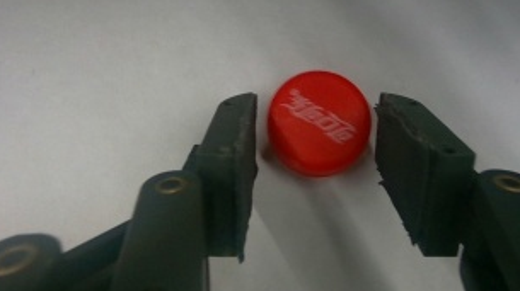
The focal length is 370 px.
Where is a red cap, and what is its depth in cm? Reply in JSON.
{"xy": [317, 118], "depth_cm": 9.0}
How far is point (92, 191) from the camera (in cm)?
10.9
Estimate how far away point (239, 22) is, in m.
0.12
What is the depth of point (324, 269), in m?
0.10
